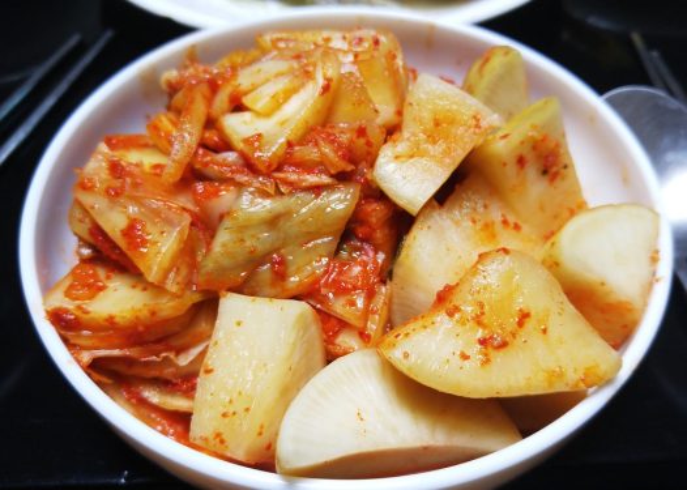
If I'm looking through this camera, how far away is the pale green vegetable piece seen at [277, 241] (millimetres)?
Around 236 mm.
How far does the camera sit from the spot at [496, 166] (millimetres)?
Somewhere near 243 mm.
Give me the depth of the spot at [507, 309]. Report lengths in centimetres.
22.0 cm, roughly.
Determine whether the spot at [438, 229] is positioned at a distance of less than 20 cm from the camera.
No
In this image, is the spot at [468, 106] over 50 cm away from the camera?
No
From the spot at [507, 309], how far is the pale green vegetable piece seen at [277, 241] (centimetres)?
approx 5.4 cm
